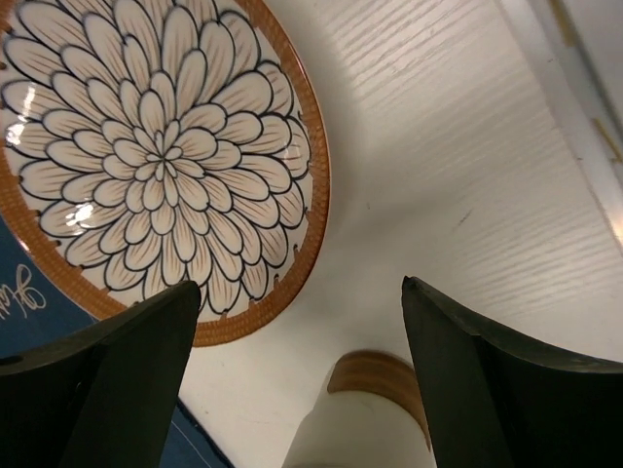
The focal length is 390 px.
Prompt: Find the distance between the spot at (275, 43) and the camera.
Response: The depth is 0.148 metres.

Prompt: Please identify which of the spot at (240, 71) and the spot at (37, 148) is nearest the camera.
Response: The spot at (240, 71) is nearer.

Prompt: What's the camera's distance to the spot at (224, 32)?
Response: Roughly 0.168 metres from the viewpoint.

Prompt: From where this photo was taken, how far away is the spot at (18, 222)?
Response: Roughly 0.227 metres.

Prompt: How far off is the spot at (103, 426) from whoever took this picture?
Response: I'd estimate 0.081 metres.

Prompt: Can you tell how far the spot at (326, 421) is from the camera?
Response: Looks like 0.177 metres.

